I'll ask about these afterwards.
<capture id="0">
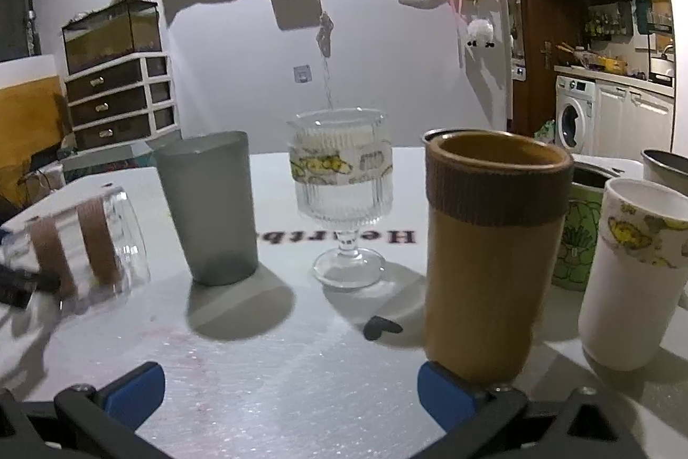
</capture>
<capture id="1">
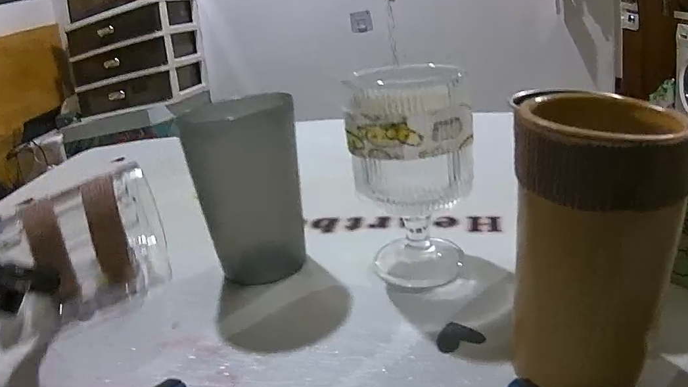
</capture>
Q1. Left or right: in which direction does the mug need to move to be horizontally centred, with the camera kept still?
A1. right

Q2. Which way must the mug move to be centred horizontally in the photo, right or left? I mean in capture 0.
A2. right

